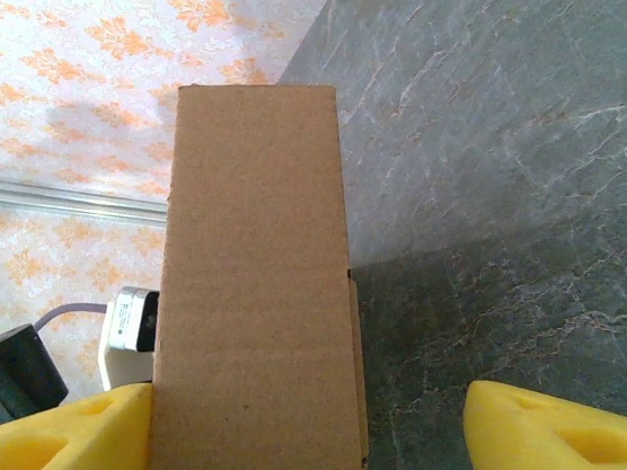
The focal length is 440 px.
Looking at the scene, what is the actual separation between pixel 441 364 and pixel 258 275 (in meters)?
0.129

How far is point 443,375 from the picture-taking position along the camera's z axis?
190 millimetres

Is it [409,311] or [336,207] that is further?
[409,311]

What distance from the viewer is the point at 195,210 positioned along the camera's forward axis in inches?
3.87

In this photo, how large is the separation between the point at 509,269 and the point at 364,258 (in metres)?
0.106

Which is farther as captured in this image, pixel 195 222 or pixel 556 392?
pixel 556 392

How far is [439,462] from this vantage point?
7.31 inches

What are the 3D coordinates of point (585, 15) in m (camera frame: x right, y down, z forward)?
(0.092, -0.074, 0.149)

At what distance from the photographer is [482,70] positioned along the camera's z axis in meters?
0.191

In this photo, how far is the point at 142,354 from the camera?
11.73 inches

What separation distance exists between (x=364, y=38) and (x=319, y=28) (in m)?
0.094

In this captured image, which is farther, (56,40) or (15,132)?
(15,132)

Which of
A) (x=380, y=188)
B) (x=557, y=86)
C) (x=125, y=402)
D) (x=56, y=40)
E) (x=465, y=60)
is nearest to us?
(x=125, y=402)

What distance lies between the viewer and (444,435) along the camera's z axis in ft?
0.606

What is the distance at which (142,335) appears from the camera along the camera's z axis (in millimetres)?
287

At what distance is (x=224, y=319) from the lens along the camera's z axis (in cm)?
9.0

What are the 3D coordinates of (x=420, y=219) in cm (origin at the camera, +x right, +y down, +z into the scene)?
(5.2, -0.8, 21.8)

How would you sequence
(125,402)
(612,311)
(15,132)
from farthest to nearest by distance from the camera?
(15,132)
(612,311)
(125,402)

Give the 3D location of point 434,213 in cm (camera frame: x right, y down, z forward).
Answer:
(5.7, -1.0, 20.9)

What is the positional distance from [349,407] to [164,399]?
36mm

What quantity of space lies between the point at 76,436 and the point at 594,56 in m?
0.175

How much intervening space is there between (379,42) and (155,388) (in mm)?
255

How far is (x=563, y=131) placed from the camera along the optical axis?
5.95 inches
